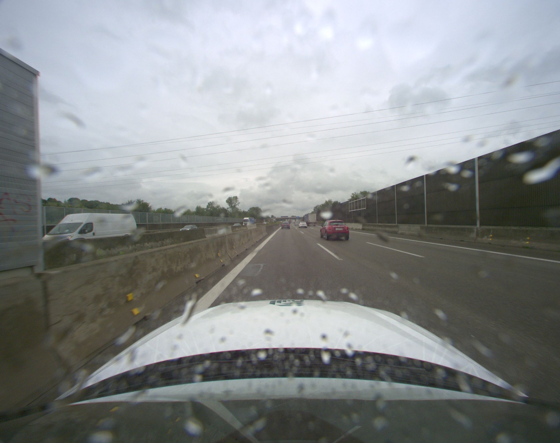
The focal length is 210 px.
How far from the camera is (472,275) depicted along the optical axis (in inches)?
221

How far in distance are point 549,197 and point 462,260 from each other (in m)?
9.82

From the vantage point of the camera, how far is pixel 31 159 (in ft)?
13.9

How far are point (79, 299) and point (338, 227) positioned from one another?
13.8m

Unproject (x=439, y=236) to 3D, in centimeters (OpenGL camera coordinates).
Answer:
(1315, -139, -1767)

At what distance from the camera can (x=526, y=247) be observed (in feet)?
36.4

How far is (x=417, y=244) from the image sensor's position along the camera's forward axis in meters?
12.3

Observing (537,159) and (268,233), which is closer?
(537,159)

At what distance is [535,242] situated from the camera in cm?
1096

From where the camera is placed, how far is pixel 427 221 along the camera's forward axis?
72.6 ft

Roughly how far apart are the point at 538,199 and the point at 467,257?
9.09 meters

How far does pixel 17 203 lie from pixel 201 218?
61.3m

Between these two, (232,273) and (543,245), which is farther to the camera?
(543,245)

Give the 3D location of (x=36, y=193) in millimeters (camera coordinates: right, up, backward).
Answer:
(-5105, 541, -4330)

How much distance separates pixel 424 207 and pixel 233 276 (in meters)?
23.6

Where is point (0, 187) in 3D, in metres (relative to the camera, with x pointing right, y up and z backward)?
(-5.12, 0.58, -3.78)

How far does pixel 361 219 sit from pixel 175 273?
41.2 m

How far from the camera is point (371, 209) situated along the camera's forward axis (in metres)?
36.4

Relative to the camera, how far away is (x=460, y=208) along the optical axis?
17827mm

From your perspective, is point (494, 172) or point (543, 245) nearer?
point (543, 245)

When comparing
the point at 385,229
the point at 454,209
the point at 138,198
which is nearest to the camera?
the point at 454,209

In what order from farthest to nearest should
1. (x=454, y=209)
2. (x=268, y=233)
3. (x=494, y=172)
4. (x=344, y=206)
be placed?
(x=344, y=206)
(x=268, y=233)
(x=454, y=209)
(x=494, y=172)

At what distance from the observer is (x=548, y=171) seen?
463 inches
